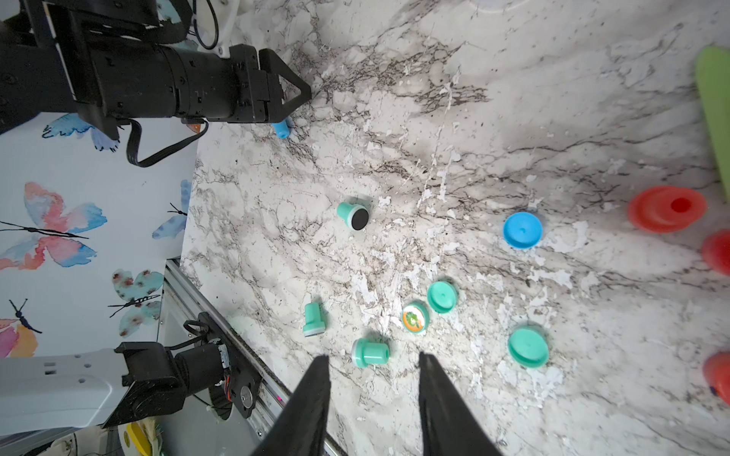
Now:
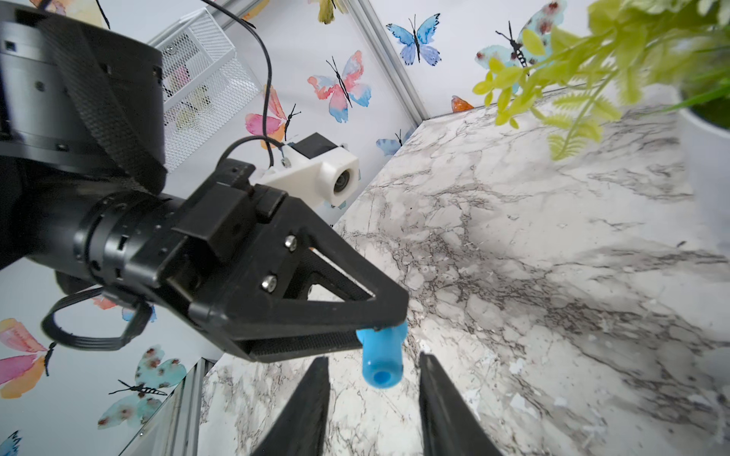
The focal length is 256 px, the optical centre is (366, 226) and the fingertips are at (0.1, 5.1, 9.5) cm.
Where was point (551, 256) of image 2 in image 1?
[376, 30]
